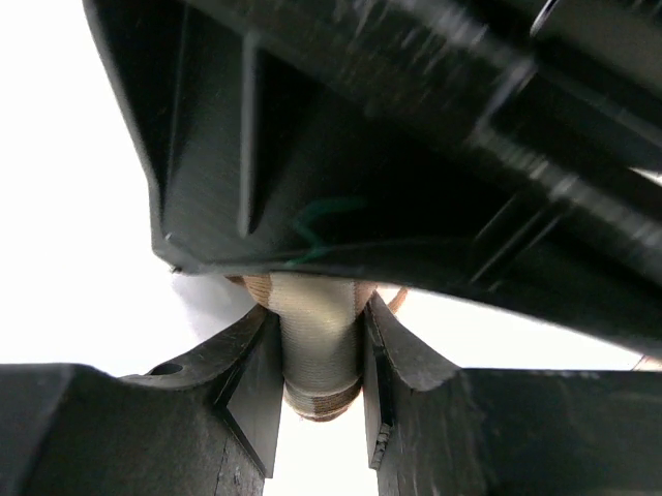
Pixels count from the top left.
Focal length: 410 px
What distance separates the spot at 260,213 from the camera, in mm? Roughly 79 millimeters.
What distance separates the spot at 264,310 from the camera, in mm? Roughly 115 millimeters.
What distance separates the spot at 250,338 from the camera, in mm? Roughly 93 millimeters.
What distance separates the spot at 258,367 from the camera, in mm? Roughly 90 millimeters.
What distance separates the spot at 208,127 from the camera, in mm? Roughly 71 millimeters.
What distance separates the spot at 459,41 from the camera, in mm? Roughly 40 millimeters.
